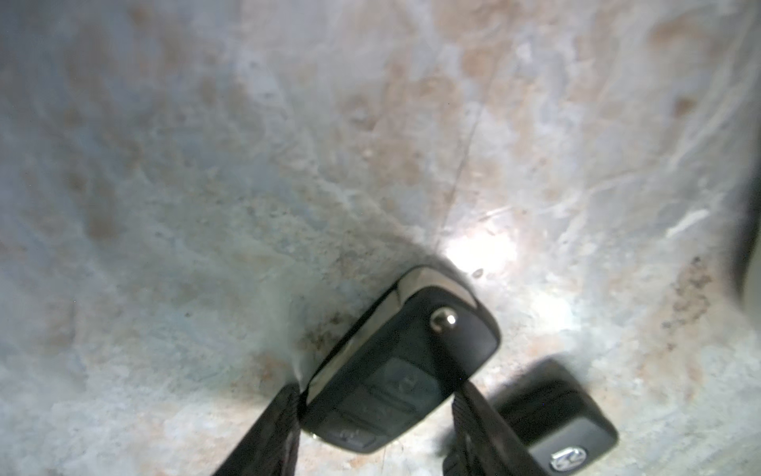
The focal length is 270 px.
**In the image from the wrist camera, what shift lines the gripper up on the black car key at x=424, y=338? Don't use digits.**
one centimetre to the right; four centimetres up

